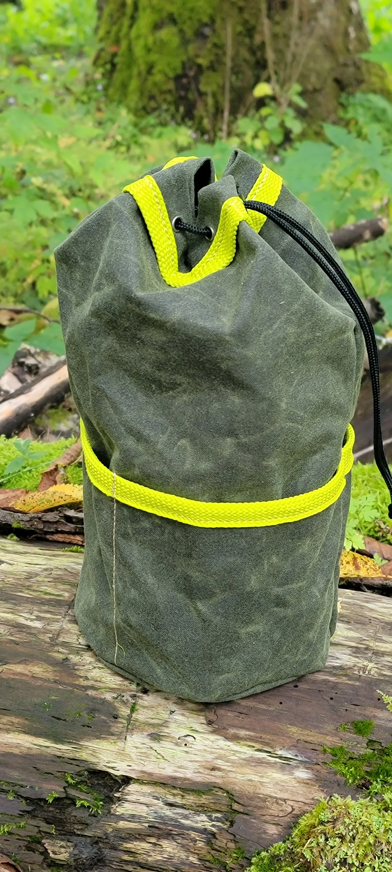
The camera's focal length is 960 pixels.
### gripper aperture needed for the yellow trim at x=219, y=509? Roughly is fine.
12 millimeters

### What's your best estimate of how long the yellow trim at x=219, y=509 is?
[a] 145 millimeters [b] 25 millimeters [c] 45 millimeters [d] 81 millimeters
[a] 145 millimeters

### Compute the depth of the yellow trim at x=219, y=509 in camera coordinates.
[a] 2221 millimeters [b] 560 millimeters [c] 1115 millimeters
[b] 560 millimeters

